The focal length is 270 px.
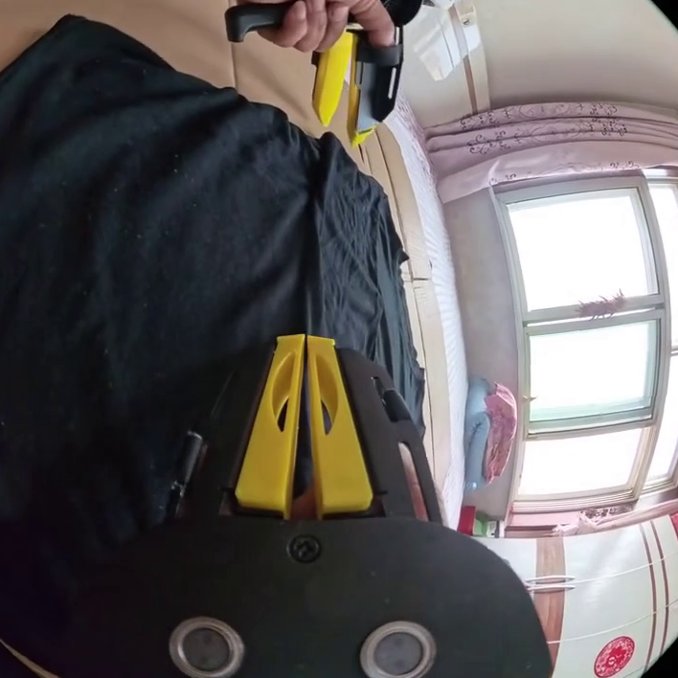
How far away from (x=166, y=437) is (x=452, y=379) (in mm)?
1279

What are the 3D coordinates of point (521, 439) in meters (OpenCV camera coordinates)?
(1.654, 0.870, 2.027)

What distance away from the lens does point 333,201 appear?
1.011 feet

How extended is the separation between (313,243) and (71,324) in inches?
8.25

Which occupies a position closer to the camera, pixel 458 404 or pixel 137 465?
pixel 137 465

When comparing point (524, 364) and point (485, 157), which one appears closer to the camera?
point (485, 157)

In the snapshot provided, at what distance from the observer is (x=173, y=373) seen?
130mm

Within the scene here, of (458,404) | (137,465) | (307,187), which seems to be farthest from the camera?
(458,404)

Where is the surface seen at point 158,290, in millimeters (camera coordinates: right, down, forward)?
(-98, -27, 124)

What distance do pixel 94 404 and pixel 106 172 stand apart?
120mm

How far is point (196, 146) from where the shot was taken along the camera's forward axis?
5.37 inches

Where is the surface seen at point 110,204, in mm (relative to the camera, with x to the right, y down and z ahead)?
(-114, -70, 94)

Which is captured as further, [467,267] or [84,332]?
[467,267]

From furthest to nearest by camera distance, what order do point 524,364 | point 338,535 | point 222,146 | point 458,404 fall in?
1. point 524,364
2. point 458,404
3. point 222,146
4. point 338,535

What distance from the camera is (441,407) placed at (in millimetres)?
837

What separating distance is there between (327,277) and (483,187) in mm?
2060

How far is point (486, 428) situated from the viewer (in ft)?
5.075

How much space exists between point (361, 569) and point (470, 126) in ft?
7.764

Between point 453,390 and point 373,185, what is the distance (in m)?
1.059

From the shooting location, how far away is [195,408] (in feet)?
0.459

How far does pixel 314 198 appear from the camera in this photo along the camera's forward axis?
0.266 meters

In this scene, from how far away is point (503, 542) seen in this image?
1.633 m

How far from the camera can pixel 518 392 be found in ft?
6.427
